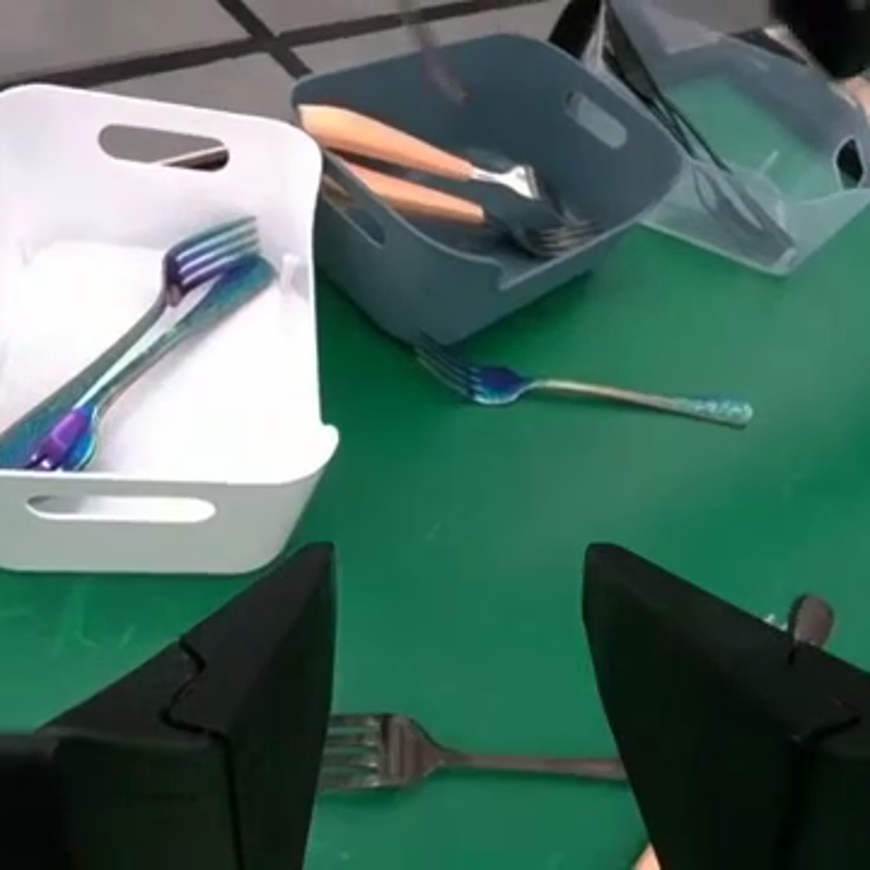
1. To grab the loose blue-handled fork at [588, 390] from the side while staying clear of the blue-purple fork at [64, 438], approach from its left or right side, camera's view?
Right.
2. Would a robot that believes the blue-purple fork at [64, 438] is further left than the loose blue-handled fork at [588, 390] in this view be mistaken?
No.
